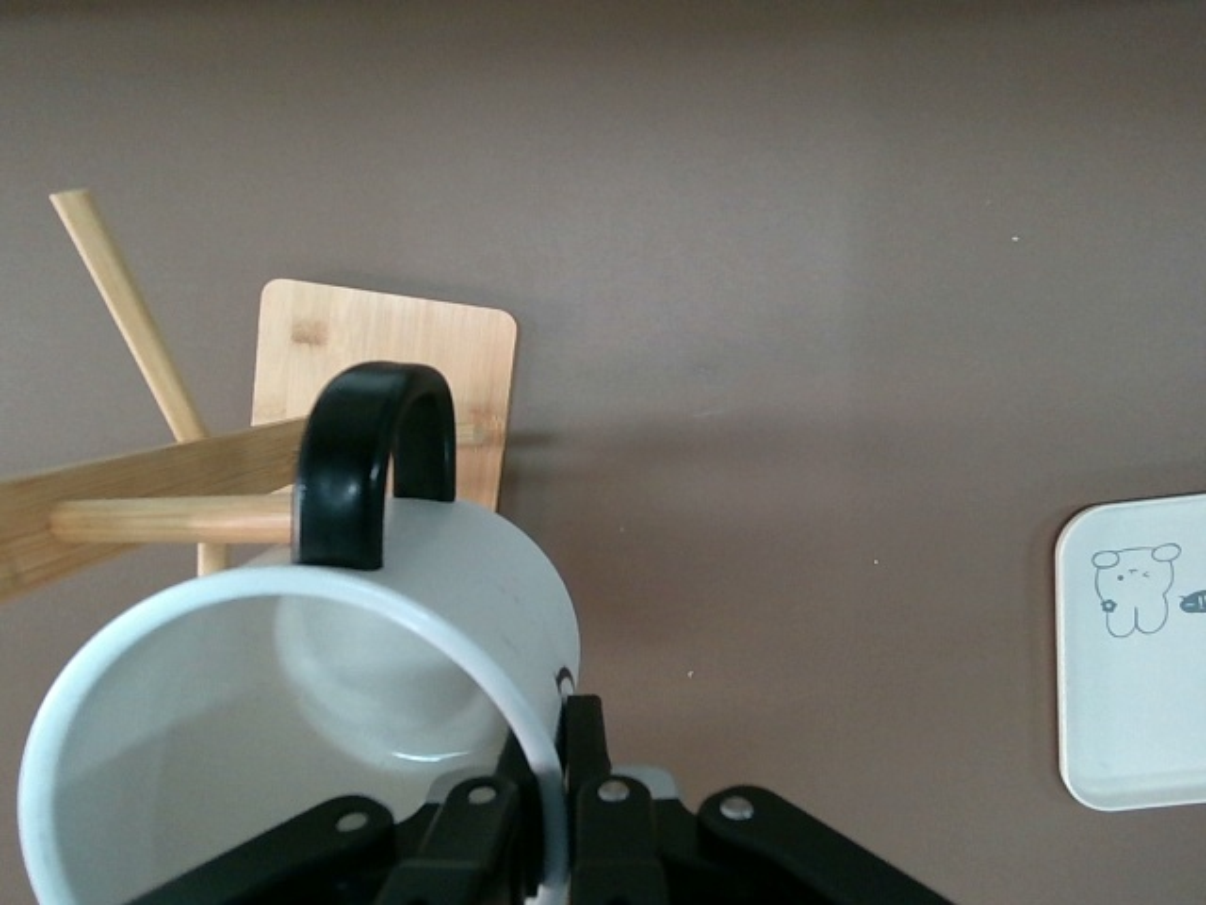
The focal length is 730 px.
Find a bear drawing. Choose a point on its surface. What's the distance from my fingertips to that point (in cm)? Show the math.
Where the fingertips would meet: pixel (563, 737), depth ≈ 16.4 cm
Bear drawing: pixel (1137, 574), depth ≈ 48.9 cm
Ahead = object depth − fingertip depth = 48.9 − 16.4 = 32.5 cm
Right of the fingertips ≈ 36.7 cm
Down from the fingertips ≈ 1.4 cm
Straight-line distance = √(ahead² + right² + down²) = √(32.5² + 36.7² + 1.4²) = 49.0 cm
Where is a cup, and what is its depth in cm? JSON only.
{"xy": [304, 677], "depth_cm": 19.5}
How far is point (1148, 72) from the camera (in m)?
0.447
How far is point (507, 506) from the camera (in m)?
0.480
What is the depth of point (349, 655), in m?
0.200
